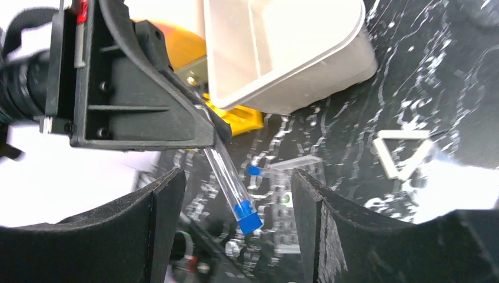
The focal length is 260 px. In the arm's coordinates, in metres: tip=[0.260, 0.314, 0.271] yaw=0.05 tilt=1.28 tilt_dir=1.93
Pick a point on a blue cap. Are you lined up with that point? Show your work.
Blue cap: at (248, 223)
Going straight down, the gripper lands at: (236, 174)
Error right in the picture ≈ 0.006 m
Error up in the picture ≈ -0.028 m
Picture right, in the arm's axes = (cos(yaw), sin(yaw)) = (cos(0.05), sin(0.05)) = (0.999, 0.050)
Picture up, in the arm's axes = (-sin(yaw), cos(yaw)) = (-0.050, 0.999)
Move = error right · picture right + error up · picture up = 0.006 · (0.999, 0.050) + (-0.028) · (-0.050, 0.999) = (0.007, -0.028) m
Goal = tip + move = (0.260, 0.314) + (0.007, -0.028) = (0.267, 0.286) m
Distance to move = √(0.007² + (-0.028)²) = 0.029 m
Lined up (within 0.02 m)? 0.029 ≥ 0.02, so no
